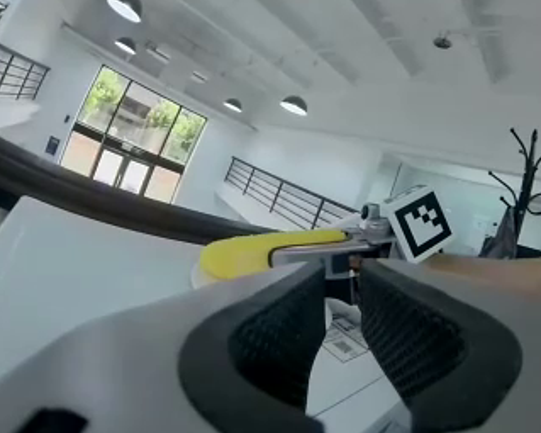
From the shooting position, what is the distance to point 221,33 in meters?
4.602

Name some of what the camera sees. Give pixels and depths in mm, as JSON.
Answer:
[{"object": "cob", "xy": [251, 253], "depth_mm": 267}]

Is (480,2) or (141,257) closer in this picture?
(141,257)

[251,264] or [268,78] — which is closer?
[251,264]

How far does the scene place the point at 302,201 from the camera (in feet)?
18.070

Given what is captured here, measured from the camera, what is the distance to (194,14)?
4.238 m

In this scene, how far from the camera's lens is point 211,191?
7452 millimetres

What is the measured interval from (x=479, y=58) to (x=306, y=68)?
3.676 meters

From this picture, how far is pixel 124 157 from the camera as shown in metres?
6.918

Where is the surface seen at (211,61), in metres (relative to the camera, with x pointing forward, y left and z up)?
(5.936, 1.733, 3.848)

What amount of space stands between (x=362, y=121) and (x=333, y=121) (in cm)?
74.1

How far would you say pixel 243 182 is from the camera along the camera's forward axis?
6825 mm

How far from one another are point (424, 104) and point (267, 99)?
445.6 cm

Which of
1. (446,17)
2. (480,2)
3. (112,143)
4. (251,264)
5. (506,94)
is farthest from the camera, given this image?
(112,143)

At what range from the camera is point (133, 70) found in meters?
5.994

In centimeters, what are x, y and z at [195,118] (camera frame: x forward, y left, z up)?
(704.8, 222.7, 267.6)

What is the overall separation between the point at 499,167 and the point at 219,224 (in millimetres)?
4111

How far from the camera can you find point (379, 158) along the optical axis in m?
4.450
